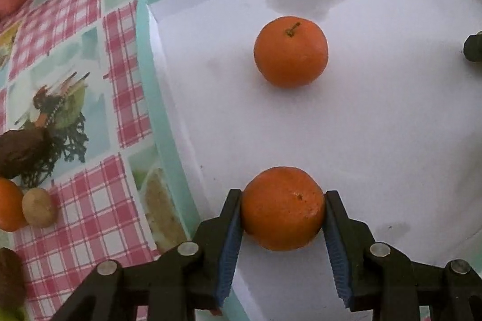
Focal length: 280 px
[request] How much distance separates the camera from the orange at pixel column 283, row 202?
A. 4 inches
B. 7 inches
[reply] A
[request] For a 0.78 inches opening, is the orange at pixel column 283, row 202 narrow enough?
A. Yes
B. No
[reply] B
